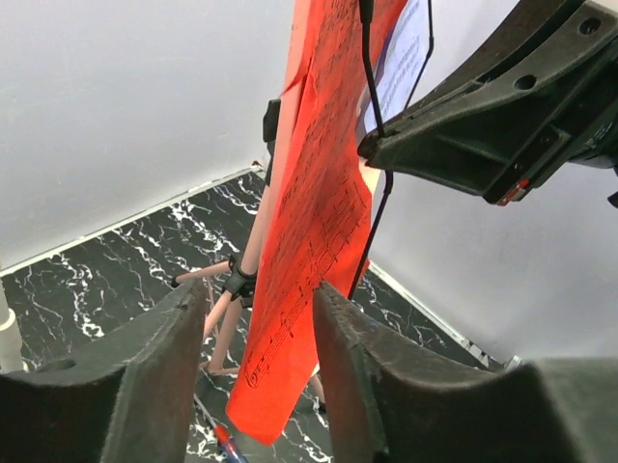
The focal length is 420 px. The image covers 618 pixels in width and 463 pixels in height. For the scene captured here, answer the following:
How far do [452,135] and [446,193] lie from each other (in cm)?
64.7

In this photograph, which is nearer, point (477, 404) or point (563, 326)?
point (477, 404)

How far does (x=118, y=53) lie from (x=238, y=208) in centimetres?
42.3

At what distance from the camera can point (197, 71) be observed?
76.3 cm

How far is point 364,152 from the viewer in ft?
0.73

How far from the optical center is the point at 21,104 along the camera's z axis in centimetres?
54.5

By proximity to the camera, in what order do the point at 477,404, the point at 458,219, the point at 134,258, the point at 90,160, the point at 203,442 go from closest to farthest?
the point at 477,404 < the point at 203,442 < the point at 90,160 < the point at 134,258 < the point at 458,219

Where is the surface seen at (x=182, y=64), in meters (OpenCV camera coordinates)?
(-0.226, -0.300, 0.726)

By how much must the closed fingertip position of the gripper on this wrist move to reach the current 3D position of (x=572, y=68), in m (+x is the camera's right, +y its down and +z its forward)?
(0.138, -0.094, 0.055)

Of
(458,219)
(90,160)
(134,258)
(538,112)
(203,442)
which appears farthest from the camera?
(458,219)

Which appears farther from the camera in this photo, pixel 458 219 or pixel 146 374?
pixel 458 219

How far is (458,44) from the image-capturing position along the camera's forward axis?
72.9cm

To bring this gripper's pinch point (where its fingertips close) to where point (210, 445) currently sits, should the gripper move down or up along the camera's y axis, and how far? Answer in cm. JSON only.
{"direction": "down", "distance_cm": 28.8}

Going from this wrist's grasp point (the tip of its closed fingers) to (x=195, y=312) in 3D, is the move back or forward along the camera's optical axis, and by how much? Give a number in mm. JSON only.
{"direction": "back", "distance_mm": 19}

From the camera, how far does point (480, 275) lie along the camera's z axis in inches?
33.91

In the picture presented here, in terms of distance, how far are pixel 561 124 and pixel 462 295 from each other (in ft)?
2.40

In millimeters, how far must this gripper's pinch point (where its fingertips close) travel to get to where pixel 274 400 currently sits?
98

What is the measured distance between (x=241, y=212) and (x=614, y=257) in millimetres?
684

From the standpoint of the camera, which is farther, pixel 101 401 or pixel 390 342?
pixel 390 342

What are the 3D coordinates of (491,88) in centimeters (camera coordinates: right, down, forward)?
(8.6, -6.8, 20.8)

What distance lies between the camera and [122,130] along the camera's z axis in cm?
70.6

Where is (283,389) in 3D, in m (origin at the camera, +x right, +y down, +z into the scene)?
(-0.014, 0.084, 0.221)

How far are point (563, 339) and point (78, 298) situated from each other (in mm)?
871

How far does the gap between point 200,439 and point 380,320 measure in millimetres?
420

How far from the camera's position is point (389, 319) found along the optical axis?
2.820 feet

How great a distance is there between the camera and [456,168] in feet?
0.76

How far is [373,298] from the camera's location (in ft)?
2.91
